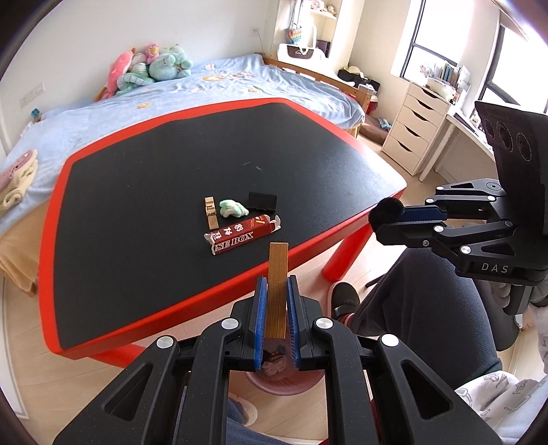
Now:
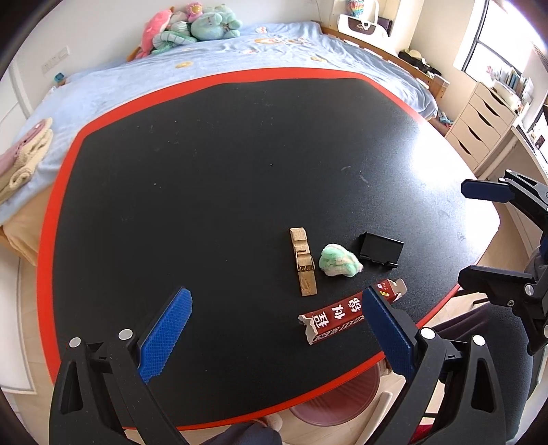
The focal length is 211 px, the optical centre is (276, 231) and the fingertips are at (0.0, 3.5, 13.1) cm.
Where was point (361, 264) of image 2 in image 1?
[247, 210]
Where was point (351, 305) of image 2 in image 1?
[236, 228]
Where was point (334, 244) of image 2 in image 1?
[227, 199]
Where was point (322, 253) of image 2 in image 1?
[219, 205]
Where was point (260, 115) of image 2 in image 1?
[195, 140]
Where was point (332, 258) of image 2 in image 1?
[224, 205]
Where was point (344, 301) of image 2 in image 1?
[231, 225]
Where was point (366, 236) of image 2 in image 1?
[250, 194]
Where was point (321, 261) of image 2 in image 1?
[220, 210]
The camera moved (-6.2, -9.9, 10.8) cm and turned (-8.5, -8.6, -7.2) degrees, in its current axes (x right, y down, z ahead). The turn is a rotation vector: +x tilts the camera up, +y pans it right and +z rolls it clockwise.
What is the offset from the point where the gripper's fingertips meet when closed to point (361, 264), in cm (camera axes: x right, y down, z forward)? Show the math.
Same point in image 1: (247, 210)
Lens distortion: small
Corrected for the turn = (247, 210) rotated by (8.5, 8.6, 7.2) degrees = (283, 176)
Shift in y = 176 − 264 = -88 px
Pixels from centre = 176 − 231 = -55 px
Depth = (focal length × move down − pixels from centre × move ahead) / shift = (211 × (-9.9) − (-55) × 10.8) / (-88) = (-2088.9 − (-594)) / (-88) = -1494.9 / (-88) = 17.0 cm
Right of the camera ≈ 7.4 cm
Down from the camera ≈ 2.8 cm
Offset = (right, down, depth) − fingertips = (7.4, 2.8, 17.0) − (0.0, 3.5, 13.1) = (7.4, -0.7, 3.9) cm
Between the fingers? no
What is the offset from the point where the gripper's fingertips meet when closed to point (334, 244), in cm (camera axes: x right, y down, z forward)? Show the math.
Same point in image 1: (227, 199)
Lens distortion: small
Corrected for the turn = (227, 199) rotated by (8.5, 8.6, 7.2) degrees = (265, 163)
Shift in y = 163 − 244 = -81 px
Pixels from centre = 163 − 231 = -68 px
Depth = (focal length × move down − pixels from centre × move ahead) / shift = (211 × (-9.9) − (-68) × 10.8) / (-81) = (-2088.9 − (-734.4)) / (-81) = -1354.5 / (-81) = 16.7 cm
Right of the camera = (x − centre x) × depth / focal length = (334 − 276) × 16.7 / 211 = 4.6 cm
Down from the camera = (y − centre y) × depth / focal length = (244 − 231) × 16.7 / 211 = 1.0 cm
Offset = (right, down, depth) − fingertips = (4.6, 1.0, 16.7) − (0.0, 3.5, 13.1) = (4.6, -2.5, 3.6) cm
Between the fingers? no
